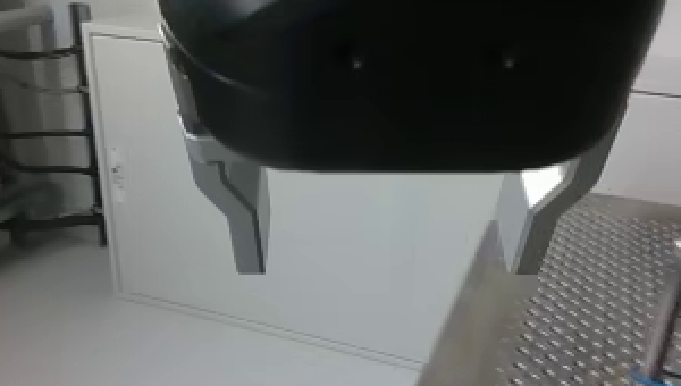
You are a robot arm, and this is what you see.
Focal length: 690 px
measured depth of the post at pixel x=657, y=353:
14 in
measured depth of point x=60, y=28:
74 in
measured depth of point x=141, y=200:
66 in
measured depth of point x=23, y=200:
79 in
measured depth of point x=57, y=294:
72 in
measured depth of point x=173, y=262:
67 in
